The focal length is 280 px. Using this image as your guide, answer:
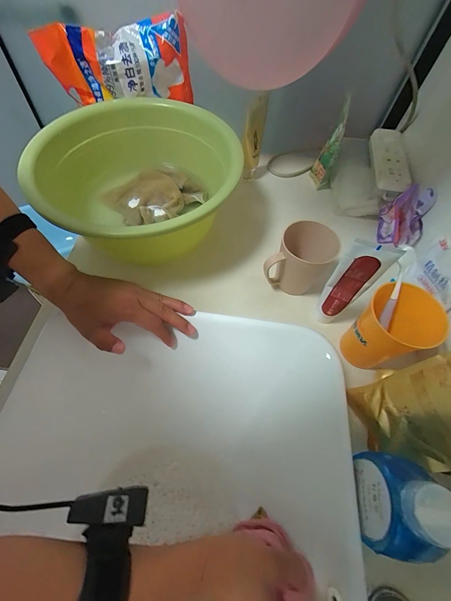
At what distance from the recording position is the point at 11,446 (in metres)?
0.36

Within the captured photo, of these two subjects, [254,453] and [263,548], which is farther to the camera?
[254,453]

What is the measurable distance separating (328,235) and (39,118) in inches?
28.50

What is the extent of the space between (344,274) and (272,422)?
0.23m

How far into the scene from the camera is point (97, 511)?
0.26m

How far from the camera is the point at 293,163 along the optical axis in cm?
64.3

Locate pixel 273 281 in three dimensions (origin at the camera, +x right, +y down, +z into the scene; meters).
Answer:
(0.081, -0.032, 0.476)

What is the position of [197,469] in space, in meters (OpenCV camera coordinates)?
(-0.040, 0.233, 0.382)

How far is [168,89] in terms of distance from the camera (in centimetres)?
52.5

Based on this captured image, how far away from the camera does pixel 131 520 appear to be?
0.26 m

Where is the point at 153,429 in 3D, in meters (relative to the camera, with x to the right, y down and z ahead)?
(-0.108, 0.192, 0.407)

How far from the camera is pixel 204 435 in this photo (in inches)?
15.85

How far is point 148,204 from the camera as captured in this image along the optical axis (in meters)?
0.52

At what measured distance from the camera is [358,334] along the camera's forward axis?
37.9 cm

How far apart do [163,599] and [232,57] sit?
878 millimetres

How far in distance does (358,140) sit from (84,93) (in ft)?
1.84

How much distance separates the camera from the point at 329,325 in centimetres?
45.6

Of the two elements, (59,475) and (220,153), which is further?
(220,153)

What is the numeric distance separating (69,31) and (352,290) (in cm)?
61.1

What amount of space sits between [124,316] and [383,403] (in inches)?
13.21

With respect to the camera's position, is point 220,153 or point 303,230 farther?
point 220,153

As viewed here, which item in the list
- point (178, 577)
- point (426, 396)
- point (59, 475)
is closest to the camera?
point (178, 577)

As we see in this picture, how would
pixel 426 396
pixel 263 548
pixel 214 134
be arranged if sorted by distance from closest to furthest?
pixel 263 548 < pixel 426 396 < pixel 214 134
